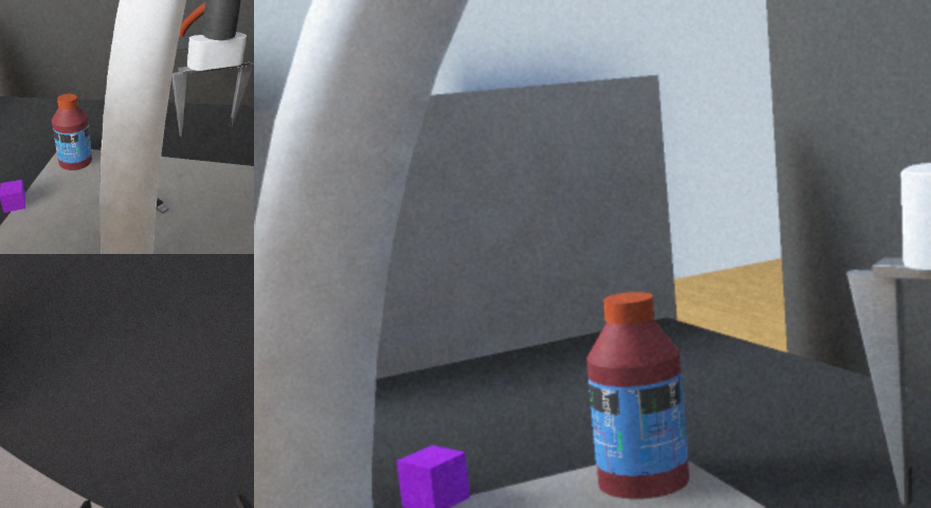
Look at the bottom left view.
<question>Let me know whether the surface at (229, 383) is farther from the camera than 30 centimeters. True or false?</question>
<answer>false</answer>
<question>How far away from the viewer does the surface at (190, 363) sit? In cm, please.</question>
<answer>14 centimeters</answer>
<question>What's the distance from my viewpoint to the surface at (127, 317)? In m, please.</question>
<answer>0.14 meters</answer>
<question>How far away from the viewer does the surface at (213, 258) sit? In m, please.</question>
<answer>0.13 meters</answer>
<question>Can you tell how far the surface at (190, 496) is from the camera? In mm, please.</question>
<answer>159 millimeters</answer>
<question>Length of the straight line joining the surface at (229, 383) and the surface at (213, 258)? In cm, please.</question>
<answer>8 centimeters</answer>
